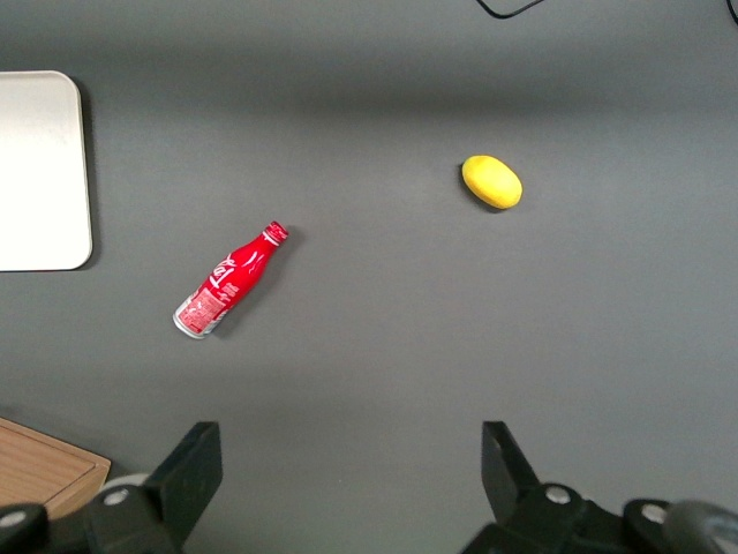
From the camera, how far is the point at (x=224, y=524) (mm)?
637

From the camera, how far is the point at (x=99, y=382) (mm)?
606

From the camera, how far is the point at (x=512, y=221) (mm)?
583

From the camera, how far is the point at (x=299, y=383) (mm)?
610

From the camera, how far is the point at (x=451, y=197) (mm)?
581

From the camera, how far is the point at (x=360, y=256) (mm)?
589

